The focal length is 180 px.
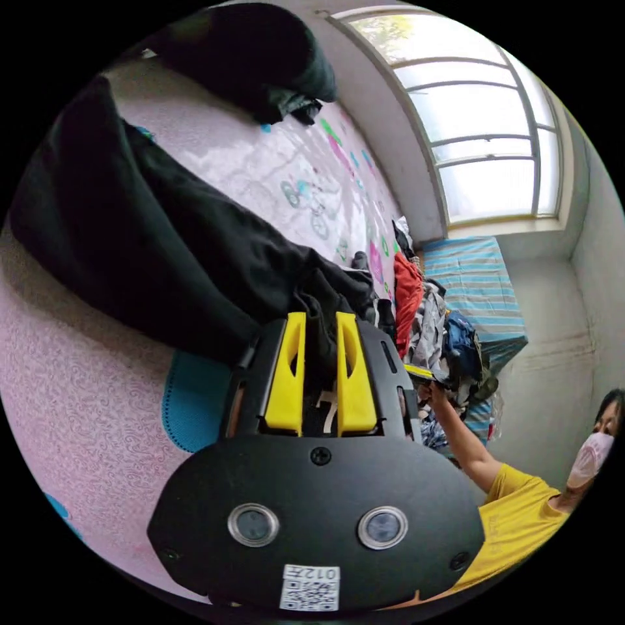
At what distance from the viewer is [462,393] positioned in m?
0.87

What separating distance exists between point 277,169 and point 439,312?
0.92m

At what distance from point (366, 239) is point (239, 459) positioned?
1.933ft

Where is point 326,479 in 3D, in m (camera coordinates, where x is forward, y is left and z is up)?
(0.040, -0.003, -0.047)

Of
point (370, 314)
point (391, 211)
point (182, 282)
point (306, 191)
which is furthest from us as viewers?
point (391, 211)

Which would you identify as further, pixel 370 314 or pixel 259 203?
pixel 370 314

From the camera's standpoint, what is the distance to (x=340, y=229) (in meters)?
0.38

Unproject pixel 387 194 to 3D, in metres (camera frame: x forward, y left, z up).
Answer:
(1.094, -0.521, 0.893)

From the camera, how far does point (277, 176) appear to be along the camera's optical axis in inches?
9.29

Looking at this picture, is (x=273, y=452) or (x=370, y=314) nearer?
(x=273, y=452)

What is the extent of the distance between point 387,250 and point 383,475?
85.9 centimetres

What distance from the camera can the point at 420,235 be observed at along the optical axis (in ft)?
5.93

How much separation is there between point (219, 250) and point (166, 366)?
0.10 meters

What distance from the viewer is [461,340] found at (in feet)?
2.89

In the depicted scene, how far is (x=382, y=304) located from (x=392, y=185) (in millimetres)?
1616

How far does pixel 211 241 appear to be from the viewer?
0.406ft

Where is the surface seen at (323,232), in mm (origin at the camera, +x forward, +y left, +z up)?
(325, -16, 160)

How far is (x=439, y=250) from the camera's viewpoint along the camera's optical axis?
170.4 centimetres

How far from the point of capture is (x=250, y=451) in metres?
0.05

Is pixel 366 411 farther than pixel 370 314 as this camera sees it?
No

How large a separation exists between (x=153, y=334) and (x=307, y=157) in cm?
43.8

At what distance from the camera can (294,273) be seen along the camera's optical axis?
206mm

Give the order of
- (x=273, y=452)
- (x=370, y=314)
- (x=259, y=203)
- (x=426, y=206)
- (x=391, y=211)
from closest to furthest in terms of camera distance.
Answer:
(x=273, y=452)
(x=259, y=203)
(x=370, y=314)
(x=391, y=211)
(x=426, y=206)
